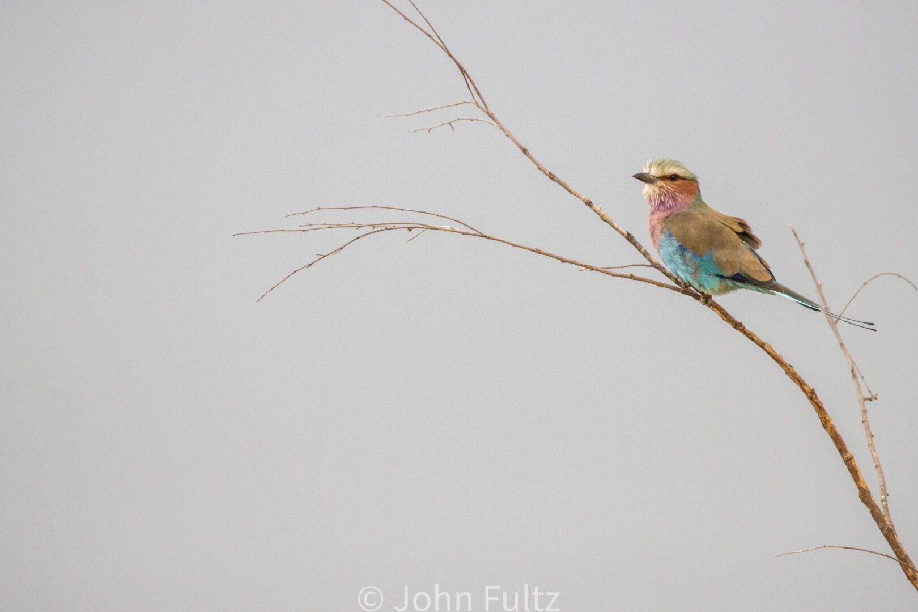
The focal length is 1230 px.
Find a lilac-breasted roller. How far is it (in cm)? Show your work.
Location: (706, 238)
Edges: (634, 175), (860, 326)
Span in the image = sqrt((860 - 634)^2 + (326 - 175)^2) = 272 px
True span: about 33.0 cm
Depth = focal length * true span / span in the image = 1230 * 33.0 / 272 = 149.2 cm
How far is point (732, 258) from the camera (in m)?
1.448
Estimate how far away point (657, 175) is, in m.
1.557
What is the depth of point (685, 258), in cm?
147.8
